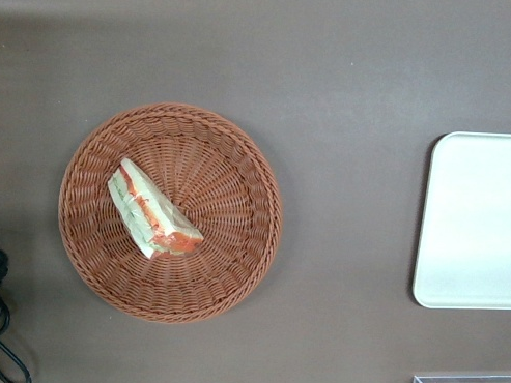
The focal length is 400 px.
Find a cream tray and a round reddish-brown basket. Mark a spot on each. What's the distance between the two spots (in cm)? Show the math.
Cream tray: pixel (501, 221), depth: about 59.9 cm
Round reddish-brown basket: pixel (225, 199), depth: about 56.7 cm
Gap in the image plane: about 41.3 cm
Depth gap = 59.9 - 56.7 = 3.2 cm
Distance = sqrt(gap in the image plane^2 + depth gap^2) = sqrt(41.3^2 + 3.2^2) = 41.4 cm
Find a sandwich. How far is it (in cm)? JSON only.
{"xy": [151, 211], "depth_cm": 47.9}
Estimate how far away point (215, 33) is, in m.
0.531
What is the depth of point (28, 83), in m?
0.536
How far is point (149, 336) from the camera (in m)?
0.620
